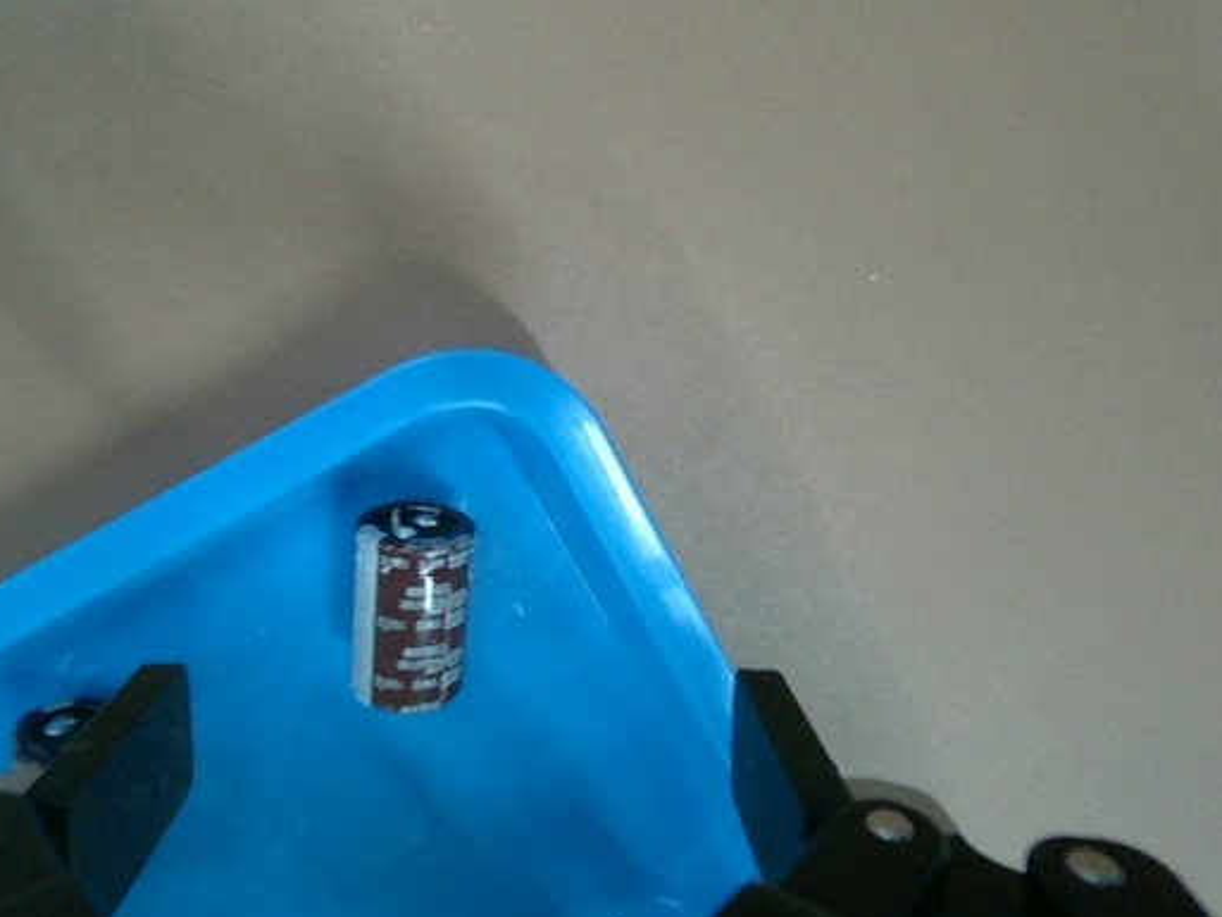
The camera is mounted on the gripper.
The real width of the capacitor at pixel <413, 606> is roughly 27mm.
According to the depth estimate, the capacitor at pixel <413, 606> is 221mm from the camera.
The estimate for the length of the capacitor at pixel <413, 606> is 51mm.
